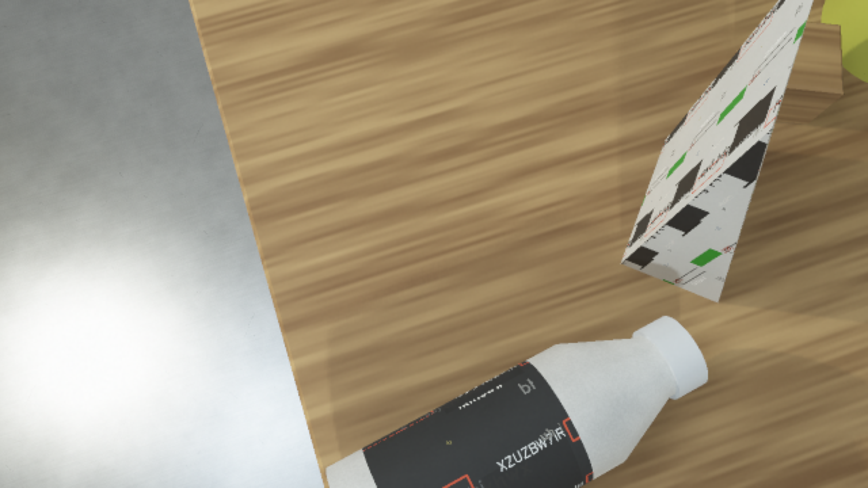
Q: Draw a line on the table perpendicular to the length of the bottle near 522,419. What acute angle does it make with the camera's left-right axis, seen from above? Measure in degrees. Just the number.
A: 58
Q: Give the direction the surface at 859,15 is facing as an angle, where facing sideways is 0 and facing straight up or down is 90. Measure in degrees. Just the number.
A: 0
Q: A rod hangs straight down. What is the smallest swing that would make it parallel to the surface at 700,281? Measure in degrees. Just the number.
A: 0
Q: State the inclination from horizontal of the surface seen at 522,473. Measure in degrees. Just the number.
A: 21
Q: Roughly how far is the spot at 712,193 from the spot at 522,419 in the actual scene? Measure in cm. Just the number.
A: 10.0
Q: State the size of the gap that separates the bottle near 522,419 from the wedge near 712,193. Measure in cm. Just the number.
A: 2.3
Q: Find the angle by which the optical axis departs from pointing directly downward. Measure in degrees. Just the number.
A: 15
